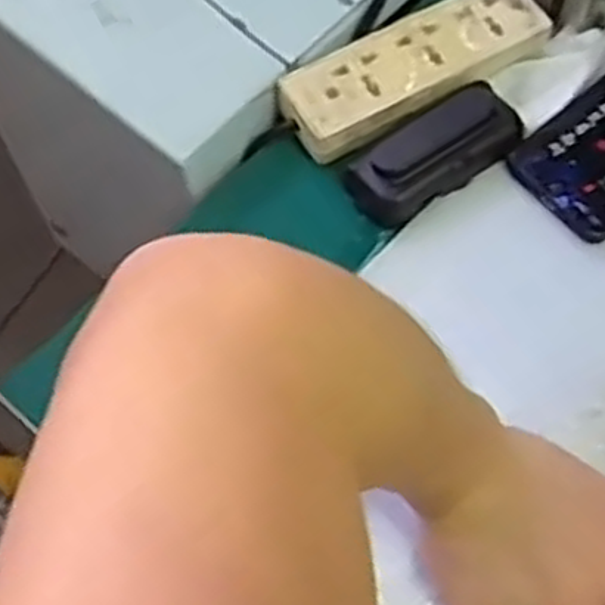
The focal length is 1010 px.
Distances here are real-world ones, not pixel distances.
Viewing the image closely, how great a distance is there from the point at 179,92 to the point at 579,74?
248 millimetres

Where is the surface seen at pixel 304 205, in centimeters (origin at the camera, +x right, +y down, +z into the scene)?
(0.1, -5.8, 61.1)

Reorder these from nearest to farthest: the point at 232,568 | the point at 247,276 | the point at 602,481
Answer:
the point at 232,568
the point at 247,276
the point at 602,481

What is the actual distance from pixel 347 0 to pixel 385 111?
0.081m

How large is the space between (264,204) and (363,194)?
0.067 m

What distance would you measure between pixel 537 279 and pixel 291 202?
156mm

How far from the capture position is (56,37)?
2.042 ft

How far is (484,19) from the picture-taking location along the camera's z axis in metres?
0.622

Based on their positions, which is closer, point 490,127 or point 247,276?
point 247,276

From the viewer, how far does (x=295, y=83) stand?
602mm

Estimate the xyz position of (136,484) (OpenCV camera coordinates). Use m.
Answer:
(-0.034, 0.038, 0.212)

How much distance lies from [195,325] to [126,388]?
2.5 centimetres

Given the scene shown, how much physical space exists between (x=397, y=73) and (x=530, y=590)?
1.003 feet

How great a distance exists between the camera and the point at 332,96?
1.964 ft

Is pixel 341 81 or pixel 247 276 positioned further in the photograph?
pixel 341 81

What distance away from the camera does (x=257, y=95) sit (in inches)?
23.80

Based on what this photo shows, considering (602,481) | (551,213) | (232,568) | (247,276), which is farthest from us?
(551,213)

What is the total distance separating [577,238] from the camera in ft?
1.893

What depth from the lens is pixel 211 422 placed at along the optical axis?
0.736 feet

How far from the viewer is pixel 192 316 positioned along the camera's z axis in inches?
9.79

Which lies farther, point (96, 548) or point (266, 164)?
point (266, 164)

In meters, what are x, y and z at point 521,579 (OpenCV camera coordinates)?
(0.100, 0.126, 0.460)

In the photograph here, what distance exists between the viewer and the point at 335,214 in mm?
601
